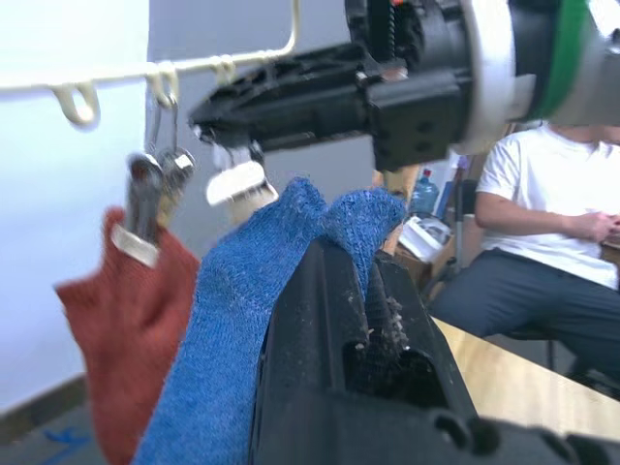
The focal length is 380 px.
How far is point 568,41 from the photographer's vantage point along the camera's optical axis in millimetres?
133

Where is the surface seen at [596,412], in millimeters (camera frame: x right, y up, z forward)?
(311, -196, 418)

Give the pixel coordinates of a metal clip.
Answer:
(237,180)

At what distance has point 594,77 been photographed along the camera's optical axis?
0.452 ft

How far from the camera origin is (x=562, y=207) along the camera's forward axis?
0.986 meters

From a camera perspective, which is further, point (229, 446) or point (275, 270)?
point (275, 270)

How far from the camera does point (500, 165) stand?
101.5 cm

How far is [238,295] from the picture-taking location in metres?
0.106

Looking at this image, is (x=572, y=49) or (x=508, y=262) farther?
(x=508, y=262)

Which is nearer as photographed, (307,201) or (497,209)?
(307,201)

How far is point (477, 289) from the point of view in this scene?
935 mm

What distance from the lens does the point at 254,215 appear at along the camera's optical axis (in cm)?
13.6

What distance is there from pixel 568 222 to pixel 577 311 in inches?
8.70

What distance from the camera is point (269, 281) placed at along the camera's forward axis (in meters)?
0.111

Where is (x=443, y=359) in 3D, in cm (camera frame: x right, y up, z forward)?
(2.2, -2.1, 6.3)

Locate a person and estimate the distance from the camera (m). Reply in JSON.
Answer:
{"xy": [553, 194], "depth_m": 0.987}

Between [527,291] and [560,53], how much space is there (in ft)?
3.051

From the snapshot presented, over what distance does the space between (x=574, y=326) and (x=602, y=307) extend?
75 millimetres
